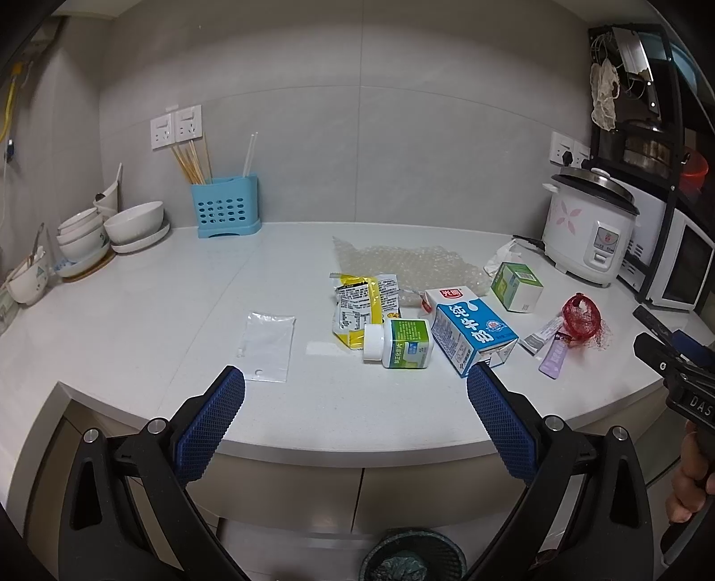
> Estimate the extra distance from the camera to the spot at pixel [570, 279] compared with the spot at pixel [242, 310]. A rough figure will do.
Around 5 inches, I think.
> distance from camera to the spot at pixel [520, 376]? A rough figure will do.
Approximately 10 inches.
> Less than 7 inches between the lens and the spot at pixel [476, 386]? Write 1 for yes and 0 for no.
1
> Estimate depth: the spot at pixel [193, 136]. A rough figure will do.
Maybe 20 inches.
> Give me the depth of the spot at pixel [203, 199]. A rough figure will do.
Close to 21 inches.
